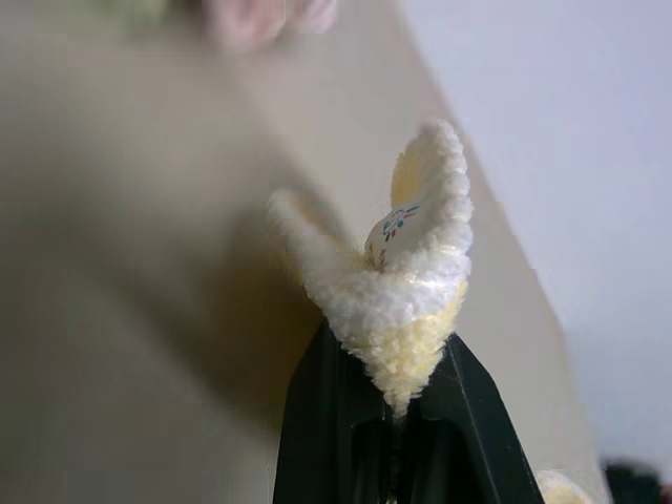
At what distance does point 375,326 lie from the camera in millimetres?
62

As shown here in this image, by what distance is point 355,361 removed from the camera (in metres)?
0.063

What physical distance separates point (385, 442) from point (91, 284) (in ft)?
0.218

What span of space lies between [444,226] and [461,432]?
30mm

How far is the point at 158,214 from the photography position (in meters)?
0.105

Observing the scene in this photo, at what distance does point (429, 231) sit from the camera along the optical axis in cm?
6.6

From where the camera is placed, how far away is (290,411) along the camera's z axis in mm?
61

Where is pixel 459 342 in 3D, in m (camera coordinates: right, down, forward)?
(0.020, 0.014, 0.066)

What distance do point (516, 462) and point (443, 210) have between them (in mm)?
39

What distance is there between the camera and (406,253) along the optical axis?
0.065 metres

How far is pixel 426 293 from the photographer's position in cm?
6.2

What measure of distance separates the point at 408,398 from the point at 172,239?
7.4 centimetres

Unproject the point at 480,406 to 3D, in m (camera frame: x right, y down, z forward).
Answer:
(0.021, 0.023, 0.060)

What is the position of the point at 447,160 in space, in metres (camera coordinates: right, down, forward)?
(0.021, -0.018, 0.079)

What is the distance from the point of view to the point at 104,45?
4.49 inches

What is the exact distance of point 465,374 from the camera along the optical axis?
63 millimetres
